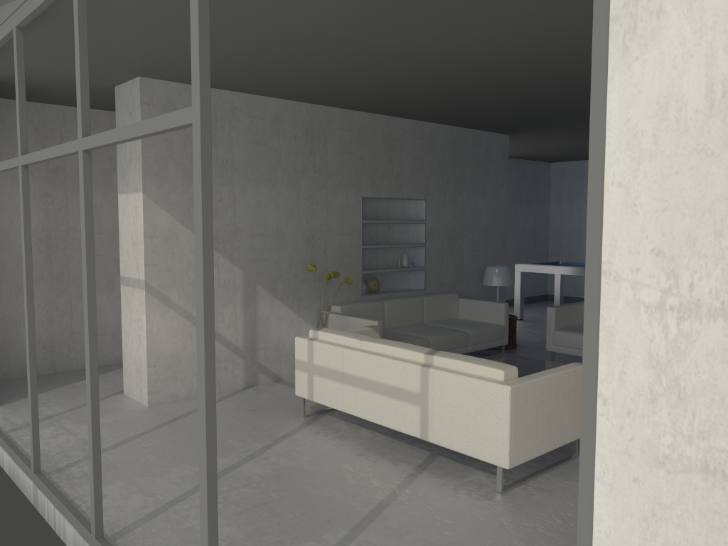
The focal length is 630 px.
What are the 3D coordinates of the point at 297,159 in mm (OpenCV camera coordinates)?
(-598, -1021, 5675)

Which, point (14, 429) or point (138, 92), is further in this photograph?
point (138, 92)

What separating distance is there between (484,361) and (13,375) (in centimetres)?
446

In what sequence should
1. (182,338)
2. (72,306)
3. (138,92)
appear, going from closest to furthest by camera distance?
(138,92) < (182,338) < (72,306)

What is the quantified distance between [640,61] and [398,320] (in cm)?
550

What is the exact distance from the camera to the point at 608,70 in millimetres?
908

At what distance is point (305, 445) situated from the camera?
13.2 ft

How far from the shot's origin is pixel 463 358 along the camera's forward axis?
3.57 meters

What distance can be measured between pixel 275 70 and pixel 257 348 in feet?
7.71

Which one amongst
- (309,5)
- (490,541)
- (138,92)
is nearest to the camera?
(490,541)

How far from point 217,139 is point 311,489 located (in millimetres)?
2994

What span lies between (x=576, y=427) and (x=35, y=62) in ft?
13.8

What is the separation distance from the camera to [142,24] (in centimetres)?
345

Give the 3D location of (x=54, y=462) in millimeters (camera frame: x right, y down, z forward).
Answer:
(-1837, 1124, 3740)

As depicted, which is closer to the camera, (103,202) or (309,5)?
(309,5)

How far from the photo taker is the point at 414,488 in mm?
3383

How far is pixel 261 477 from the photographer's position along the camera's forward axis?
3529mm

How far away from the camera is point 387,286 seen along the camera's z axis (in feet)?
22.4

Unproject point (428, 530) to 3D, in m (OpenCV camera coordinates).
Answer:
(0.30, 1.19, 2.92)

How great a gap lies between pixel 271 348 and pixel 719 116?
505 centimetres

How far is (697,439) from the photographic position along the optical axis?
843 mm

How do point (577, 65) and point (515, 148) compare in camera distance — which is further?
point (515, 148)

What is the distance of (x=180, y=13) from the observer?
3.26 m
